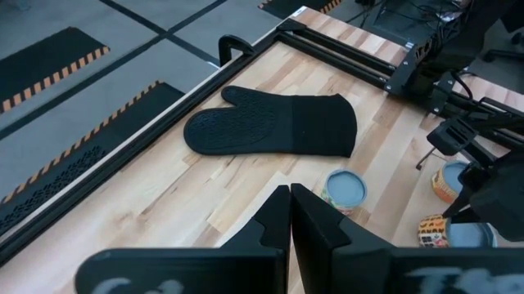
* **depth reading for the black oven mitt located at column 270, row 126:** 527 millimetres.
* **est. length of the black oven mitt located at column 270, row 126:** 336 millimetres.
